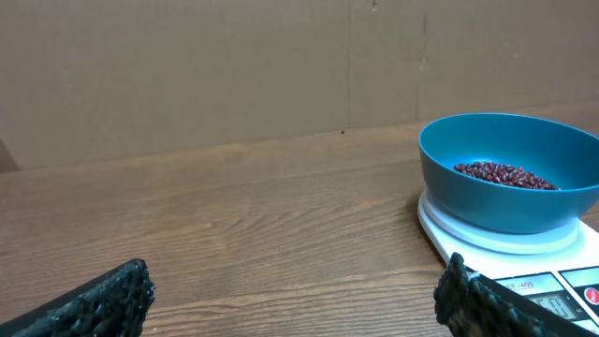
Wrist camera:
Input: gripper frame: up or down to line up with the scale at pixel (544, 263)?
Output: Down.
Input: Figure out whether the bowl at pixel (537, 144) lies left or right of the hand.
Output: Right.
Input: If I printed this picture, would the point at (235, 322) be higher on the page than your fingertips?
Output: No.
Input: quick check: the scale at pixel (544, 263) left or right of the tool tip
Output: Right.
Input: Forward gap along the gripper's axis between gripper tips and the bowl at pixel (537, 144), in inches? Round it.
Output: 10 inches.
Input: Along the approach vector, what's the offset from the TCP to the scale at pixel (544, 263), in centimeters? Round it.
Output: 13 centimeters.
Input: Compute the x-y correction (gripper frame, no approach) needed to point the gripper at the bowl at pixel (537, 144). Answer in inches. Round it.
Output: Right: 11 inches / down: 2 inches.
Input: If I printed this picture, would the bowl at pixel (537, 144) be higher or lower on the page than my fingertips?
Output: Higher.
